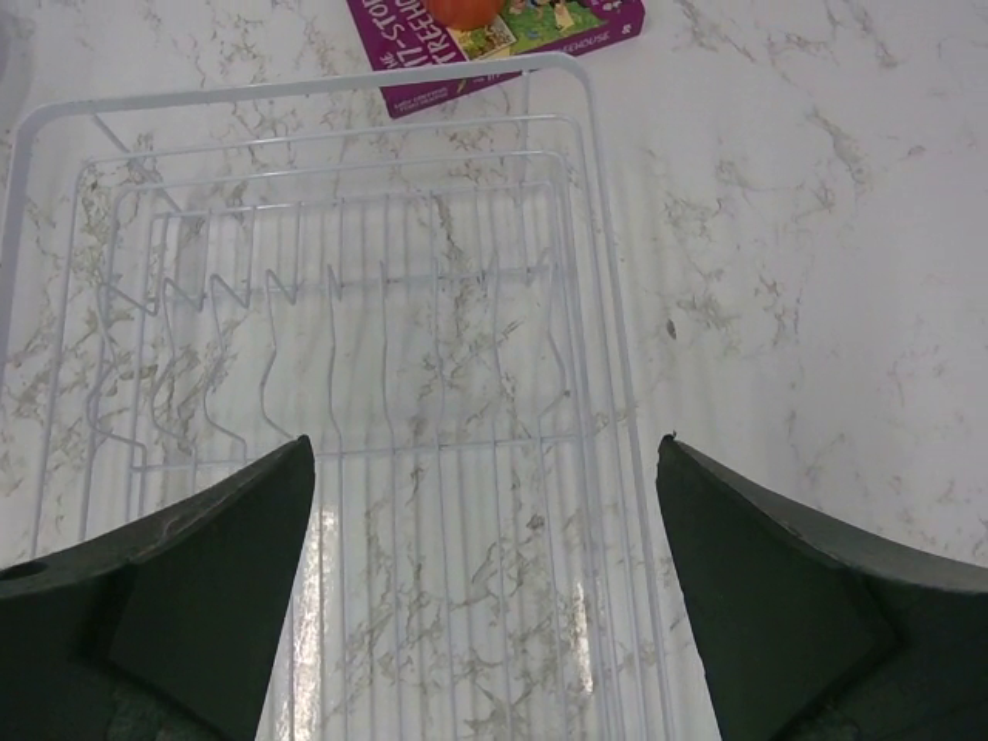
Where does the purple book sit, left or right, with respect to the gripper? Left.
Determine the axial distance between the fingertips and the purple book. 38.0 centimetres.
